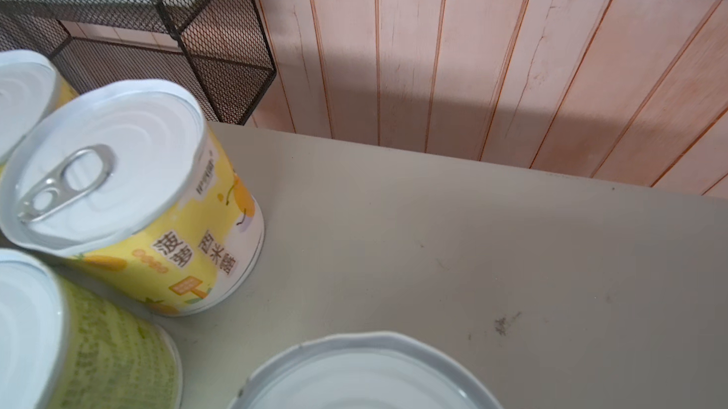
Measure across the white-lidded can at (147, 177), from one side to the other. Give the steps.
True size ≈ 7.2 cm
Edge pixels: (99, 278), (189, 92)
Size in pixels = √((189 - 99)² + (278 - 92)²) = 207 px
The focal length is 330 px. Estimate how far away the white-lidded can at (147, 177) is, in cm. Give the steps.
Depth = focal length × true size / size in pixels = 330 × 7.2 / 207 = 11.5 cm
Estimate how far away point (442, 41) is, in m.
0.353
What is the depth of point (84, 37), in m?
0.469
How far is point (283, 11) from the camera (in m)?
0.384
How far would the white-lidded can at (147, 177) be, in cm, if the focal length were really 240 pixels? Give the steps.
Depth = focal length × true size / size in pixels = 240 × 7.2 / 207 = 8.3 cm
